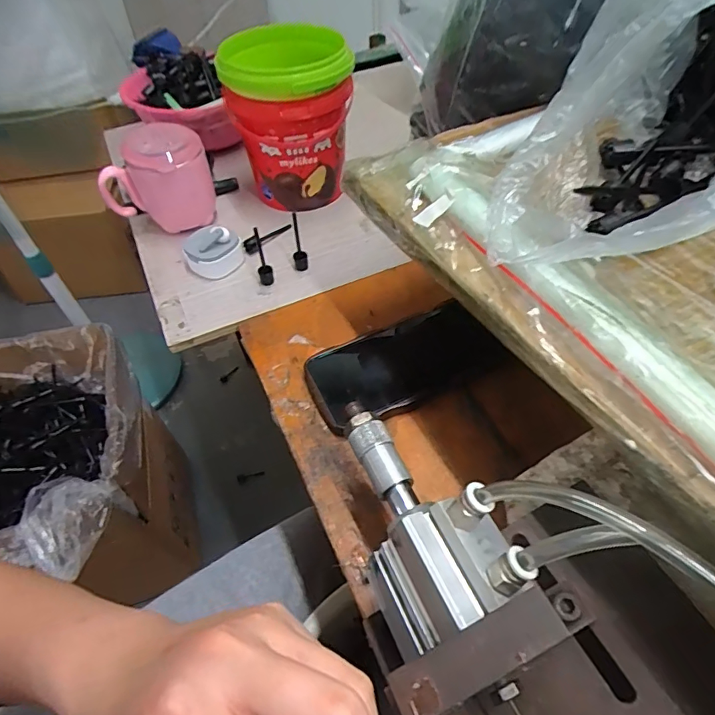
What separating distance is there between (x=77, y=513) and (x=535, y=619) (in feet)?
1.947

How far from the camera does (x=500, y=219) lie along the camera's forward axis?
0.715 feet

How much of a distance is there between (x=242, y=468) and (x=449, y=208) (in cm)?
98.0

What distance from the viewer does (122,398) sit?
740mm

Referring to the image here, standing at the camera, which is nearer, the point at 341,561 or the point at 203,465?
the point at 341,561

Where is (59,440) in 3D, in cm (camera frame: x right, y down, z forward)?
(-50.0, 14.0, 79.2)

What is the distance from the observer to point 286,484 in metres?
1.126

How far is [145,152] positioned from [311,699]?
1.626 feet

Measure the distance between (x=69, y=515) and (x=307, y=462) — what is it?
41.9 centimetres

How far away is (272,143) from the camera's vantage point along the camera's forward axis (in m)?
0.484

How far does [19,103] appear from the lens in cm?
140.3

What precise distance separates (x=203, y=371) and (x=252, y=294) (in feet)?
3.033

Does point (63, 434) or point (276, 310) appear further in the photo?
point (63, 434)

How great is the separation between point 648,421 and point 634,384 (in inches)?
0.62

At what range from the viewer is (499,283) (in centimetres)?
25.3

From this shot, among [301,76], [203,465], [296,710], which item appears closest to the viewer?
[296,710]

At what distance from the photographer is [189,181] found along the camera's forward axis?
485mm

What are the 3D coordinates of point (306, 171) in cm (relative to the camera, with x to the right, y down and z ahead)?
(-5.5, -20.3, 51.5)

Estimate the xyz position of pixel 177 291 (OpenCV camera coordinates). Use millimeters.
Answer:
(-182, -67, 476)

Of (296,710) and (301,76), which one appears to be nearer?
(296,710)

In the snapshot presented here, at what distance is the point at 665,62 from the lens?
294mm

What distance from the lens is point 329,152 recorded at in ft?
1.671

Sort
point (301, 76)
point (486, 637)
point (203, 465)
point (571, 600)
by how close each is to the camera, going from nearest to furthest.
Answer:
point (486, 637)
point (571, 600)
point (301, 76)
point (203, 465)
